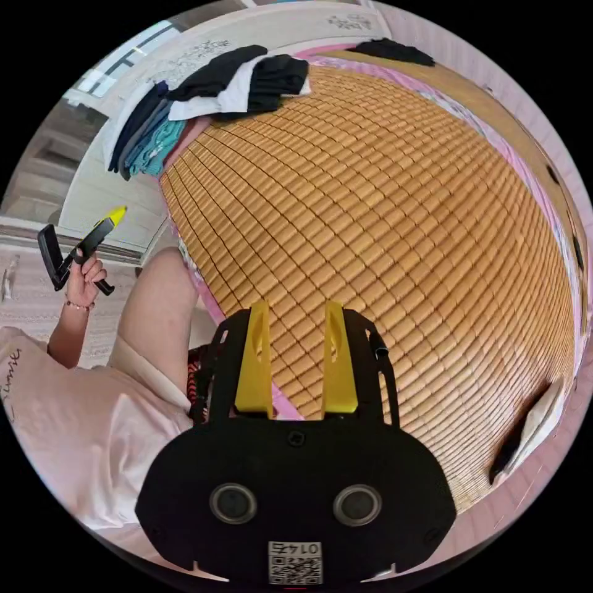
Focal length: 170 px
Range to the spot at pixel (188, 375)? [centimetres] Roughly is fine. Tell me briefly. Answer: 33 centimeters, roughly.
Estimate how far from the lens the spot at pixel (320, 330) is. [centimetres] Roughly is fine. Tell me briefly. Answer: Depth: 25 centimeters.
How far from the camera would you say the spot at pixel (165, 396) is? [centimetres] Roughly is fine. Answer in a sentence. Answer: It's 27 centimeters away.
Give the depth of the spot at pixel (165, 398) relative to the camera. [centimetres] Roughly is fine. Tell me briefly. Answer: Maybe 27 centimeters.
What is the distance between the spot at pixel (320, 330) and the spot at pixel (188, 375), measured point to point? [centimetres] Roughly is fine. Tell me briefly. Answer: approx 32 centimeters
